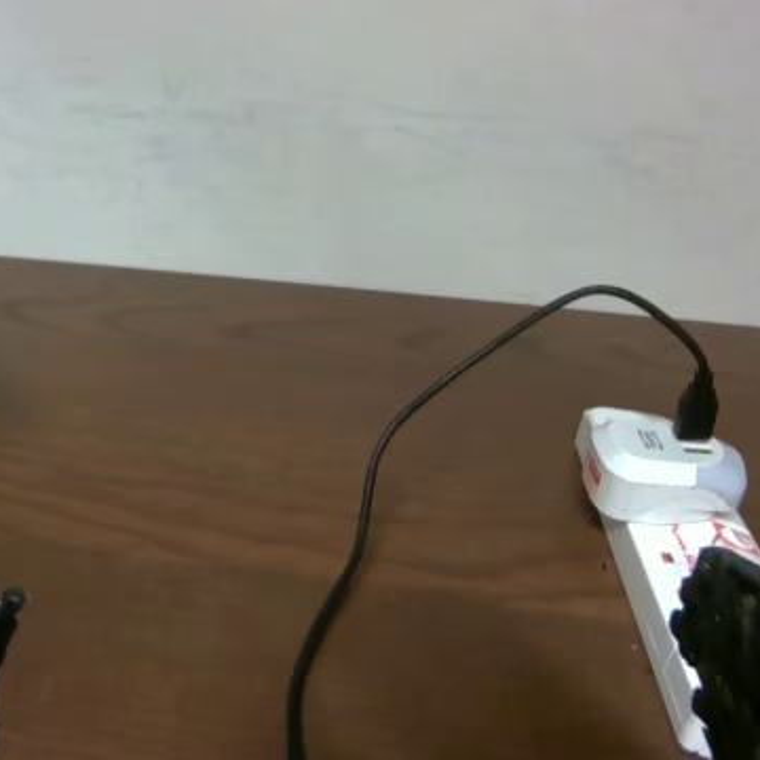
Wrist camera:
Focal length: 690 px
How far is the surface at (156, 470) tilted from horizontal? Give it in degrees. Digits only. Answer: 0
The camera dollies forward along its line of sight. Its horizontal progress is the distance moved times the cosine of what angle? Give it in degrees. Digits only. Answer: 31
